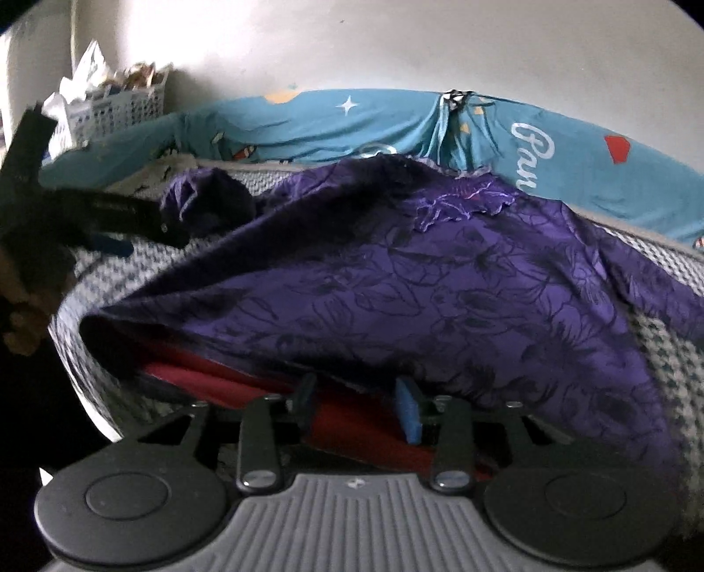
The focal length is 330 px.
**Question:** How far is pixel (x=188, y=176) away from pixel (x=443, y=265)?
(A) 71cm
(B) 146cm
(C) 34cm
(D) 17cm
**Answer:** C

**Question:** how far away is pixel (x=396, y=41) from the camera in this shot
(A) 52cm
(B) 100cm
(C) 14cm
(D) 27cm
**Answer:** A

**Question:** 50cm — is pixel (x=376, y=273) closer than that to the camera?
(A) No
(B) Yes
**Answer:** B

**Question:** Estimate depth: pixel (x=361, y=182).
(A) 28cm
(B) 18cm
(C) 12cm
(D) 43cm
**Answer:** D

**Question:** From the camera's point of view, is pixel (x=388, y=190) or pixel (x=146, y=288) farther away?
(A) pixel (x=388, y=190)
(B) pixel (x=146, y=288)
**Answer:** A

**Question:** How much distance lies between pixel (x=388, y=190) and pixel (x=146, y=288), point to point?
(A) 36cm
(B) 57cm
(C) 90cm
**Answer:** A

